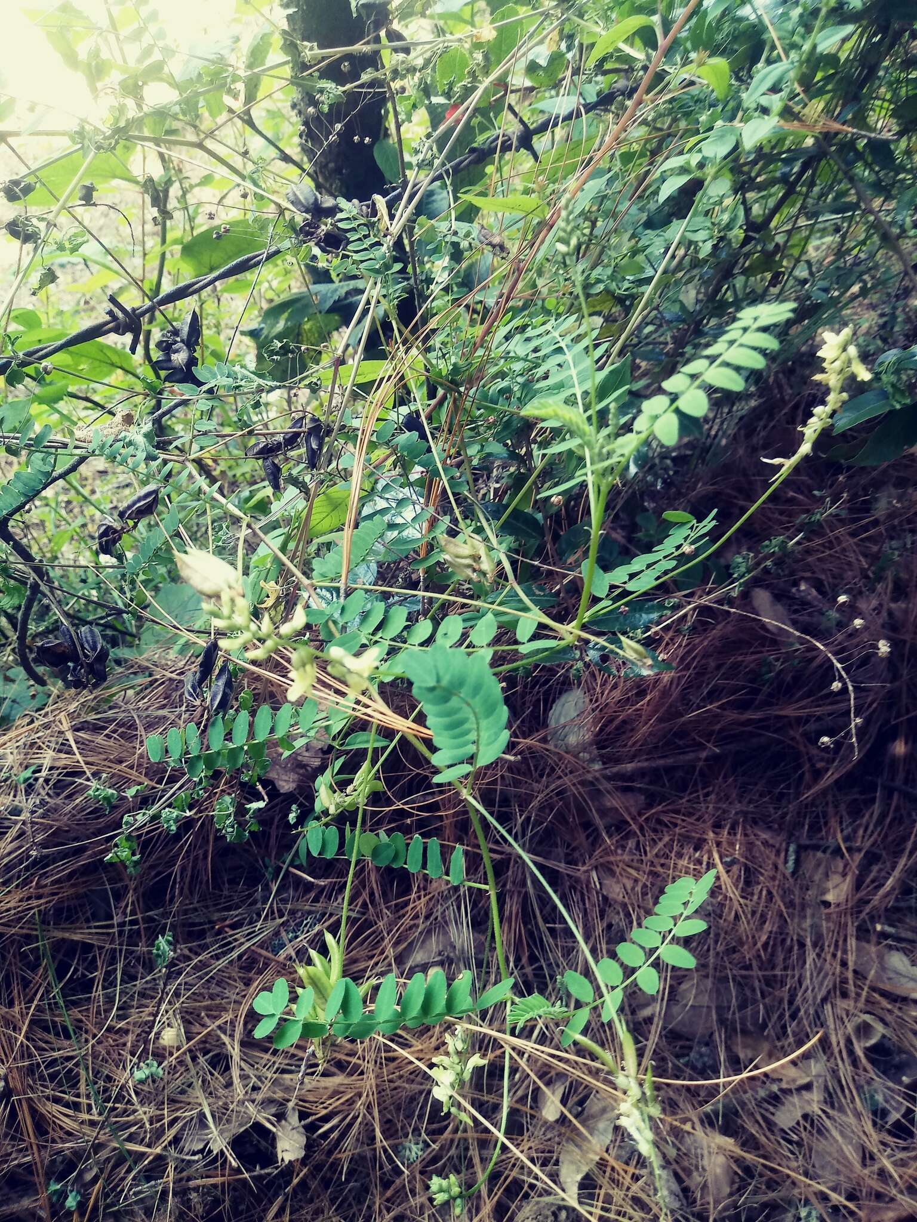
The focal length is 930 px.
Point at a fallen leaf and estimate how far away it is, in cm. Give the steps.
Position in the image: (587, 1142)
Edges: (565, 1191), (606, 1096)
Span in pixels = √((606 - 565)² + (1191 - 1096)²) = 103 px
True span ≈ 5.0 cm
Distance from the camera = focal length × true span / span in pixels = 930 × 5.0 / 103 = 45.1 cm
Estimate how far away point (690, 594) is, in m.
0.518
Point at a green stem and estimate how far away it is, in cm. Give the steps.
Position in the image: (354, 846)
Edges: (342, 971), (374, 724)
Span in pixels = √((374 - 342)² + (971 - 724)²) = 249 px
True span ≈ 10.3 cm
Distance from the camera = focal length × true span / span in pixels = 930 × 10.3 / 249 = 38.5 cm
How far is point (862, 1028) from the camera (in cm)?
45.5
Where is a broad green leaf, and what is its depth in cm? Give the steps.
Position in the image: (220, 247)
Edges: (179, 261), (261, 233)
Span in pixels = √((261 - 179)² + (261 - 233)²) = 87 px
True span ≈ 5.8 cm
Distance from the camera = focal length × true span / span in pixels = 930 × 5.8 / 87 = 62.0 cm
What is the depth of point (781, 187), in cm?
51.7
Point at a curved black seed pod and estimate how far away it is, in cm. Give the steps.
Position in the image: (180, 351)
Edges: (174, 382), (191, 311)
Span in pixels = √((191 - 174)² + (382 - 311)²) = 73 px
True span ≈ 4.0 cm
Distance from the camera = focal length × true span / span in pixels = 930 × 4.0 / 73 = 51.0 cm
